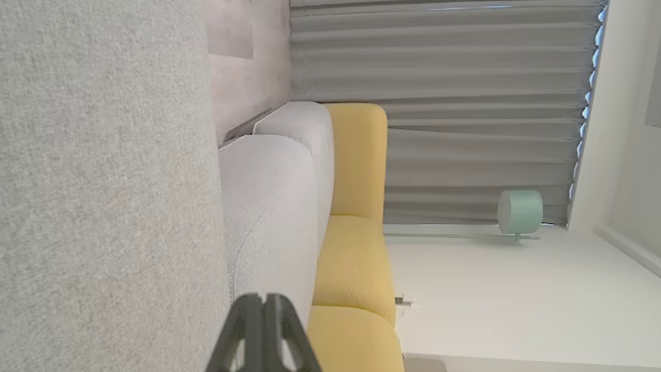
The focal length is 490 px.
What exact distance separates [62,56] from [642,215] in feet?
12.349

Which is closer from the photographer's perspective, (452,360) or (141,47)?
(141,47)

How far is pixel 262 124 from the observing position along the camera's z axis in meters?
1.873

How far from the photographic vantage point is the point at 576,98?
144.81 inches

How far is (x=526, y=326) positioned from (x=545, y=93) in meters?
1.954

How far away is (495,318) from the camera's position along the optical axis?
2.363m

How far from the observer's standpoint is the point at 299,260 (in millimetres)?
1067

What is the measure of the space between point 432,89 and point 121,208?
364.7cm

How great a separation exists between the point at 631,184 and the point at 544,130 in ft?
2.153

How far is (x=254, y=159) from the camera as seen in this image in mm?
1189

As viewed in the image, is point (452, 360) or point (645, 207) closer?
point (452, 360)

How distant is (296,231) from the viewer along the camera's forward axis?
1.070m

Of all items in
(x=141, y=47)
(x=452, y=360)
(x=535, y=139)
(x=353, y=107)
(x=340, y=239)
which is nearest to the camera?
(x=141, y=47)

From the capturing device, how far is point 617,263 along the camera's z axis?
3.148 m

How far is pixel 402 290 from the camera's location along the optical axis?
266.2 cm

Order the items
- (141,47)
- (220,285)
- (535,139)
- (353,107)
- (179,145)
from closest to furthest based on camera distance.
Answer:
(141,47)
(179,145)
(220,285)
(353,107)
(535,139)

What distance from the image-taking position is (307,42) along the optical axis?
365.5 centimetres

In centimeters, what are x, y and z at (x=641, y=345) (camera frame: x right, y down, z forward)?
(132.5, 68.3, 214.9)

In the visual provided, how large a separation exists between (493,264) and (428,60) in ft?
4.880

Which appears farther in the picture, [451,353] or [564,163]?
[564,163]

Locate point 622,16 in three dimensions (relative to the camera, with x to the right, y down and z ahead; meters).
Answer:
(1.802, -1.033, 3.454)

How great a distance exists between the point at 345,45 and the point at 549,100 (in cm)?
145.6

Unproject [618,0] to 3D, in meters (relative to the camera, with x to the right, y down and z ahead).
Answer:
(1.763, -1.123, 3.437)
